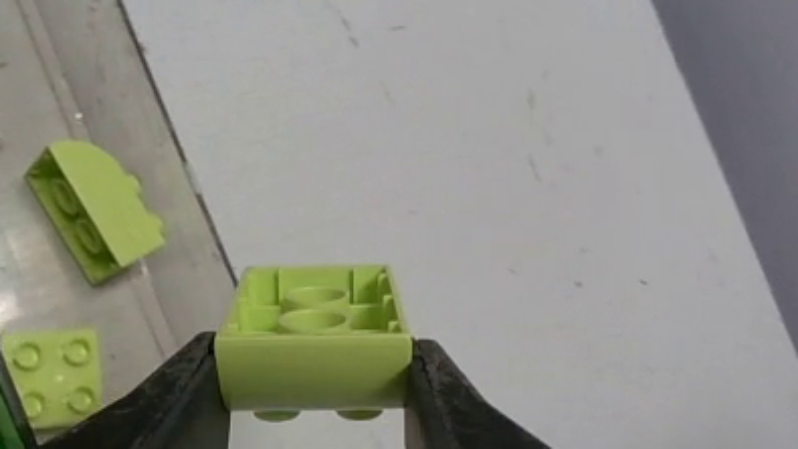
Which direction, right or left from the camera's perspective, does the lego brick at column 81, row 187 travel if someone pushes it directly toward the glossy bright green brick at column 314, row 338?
right
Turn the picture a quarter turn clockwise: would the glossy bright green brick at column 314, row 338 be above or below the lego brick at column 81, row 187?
below
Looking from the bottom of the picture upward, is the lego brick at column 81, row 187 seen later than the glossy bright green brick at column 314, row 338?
yes
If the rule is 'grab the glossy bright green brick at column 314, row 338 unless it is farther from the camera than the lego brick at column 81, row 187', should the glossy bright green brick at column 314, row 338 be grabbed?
yes
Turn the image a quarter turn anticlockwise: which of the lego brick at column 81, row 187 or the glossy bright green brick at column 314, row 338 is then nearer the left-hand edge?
the lego brick
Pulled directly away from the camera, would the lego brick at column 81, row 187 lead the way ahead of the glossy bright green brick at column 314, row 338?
yes
